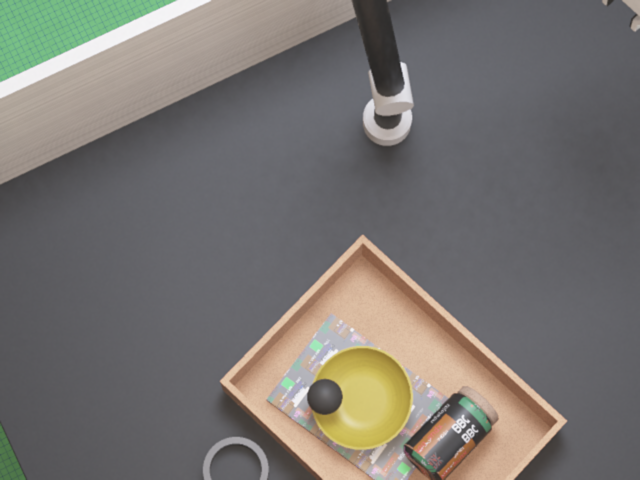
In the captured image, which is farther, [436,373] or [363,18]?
[436,373]

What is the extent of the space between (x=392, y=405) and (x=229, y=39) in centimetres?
58.6

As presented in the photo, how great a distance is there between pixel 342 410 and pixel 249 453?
0.150 m

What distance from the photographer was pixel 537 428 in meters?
2.547

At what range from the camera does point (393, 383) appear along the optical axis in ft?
8.290

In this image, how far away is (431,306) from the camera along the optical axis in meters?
2.525

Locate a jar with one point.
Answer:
[451, 434]

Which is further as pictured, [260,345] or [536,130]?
[536,130]

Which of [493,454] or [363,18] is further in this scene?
[493,454]

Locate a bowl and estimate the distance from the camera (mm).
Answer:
(366, 397), 2535 mm

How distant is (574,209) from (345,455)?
0.514 metres

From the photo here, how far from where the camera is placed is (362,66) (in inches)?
105.99

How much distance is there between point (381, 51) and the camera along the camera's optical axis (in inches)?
90.50

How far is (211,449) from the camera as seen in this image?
8.260 feet

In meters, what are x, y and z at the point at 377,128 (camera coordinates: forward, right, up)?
(2.630, 0.087, 0.169)

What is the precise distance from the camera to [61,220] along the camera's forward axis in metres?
2.629

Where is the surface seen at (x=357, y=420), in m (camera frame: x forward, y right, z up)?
(2.532, 0.055, -0.264)

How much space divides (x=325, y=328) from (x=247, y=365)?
0.134m

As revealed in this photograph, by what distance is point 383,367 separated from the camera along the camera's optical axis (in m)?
2.529
